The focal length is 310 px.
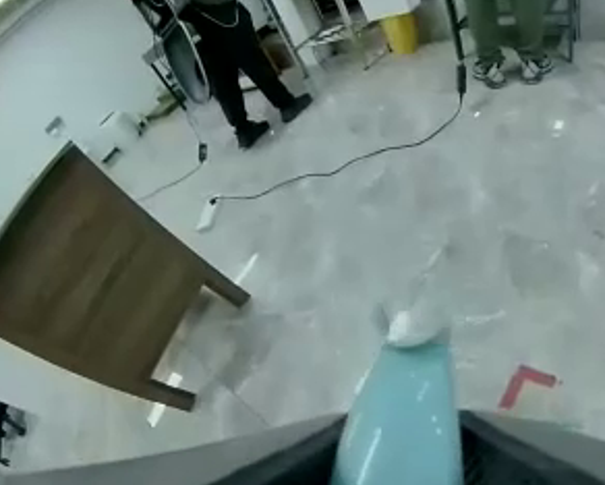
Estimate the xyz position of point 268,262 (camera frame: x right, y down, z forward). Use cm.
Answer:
(-13.2, 7.5, 124.5)

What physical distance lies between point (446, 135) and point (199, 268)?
3.424 ft

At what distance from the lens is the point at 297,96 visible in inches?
87.34

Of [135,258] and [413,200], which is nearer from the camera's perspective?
[135,258]

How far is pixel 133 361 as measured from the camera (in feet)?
2.932

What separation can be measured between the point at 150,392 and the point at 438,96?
1673 millimetres

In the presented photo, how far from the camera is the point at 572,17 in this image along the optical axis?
95.4cm

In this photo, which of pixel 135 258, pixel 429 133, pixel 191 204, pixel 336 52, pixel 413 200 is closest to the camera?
pixel 135 258

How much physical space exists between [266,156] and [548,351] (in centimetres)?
166.7

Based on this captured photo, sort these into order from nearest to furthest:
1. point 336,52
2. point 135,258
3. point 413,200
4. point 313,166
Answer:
point 135,258
point 413,200
point 313,166
point 336,52

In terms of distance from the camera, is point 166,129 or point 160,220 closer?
point 160,220

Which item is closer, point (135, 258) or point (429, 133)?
point (135, 258)

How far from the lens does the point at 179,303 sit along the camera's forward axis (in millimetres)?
997

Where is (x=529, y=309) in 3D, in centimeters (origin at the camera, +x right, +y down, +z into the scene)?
(53.7, 16.7, 60.6)

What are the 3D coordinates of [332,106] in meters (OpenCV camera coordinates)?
(0.146, -0.811, 1.817)

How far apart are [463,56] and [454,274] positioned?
4.733 feet

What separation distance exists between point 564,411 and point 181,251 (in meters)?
1.094

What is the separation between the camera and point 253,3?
8.041 ft

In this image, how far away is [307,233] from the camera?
122.2 centimetres

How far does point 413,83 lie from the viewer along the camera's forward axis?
1.543 m

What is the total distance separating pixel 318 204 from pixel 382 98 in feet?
2.555

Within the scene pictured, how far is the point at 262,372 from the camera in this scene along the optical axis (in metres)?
0.962

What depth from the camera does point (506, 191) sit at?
2.737ft
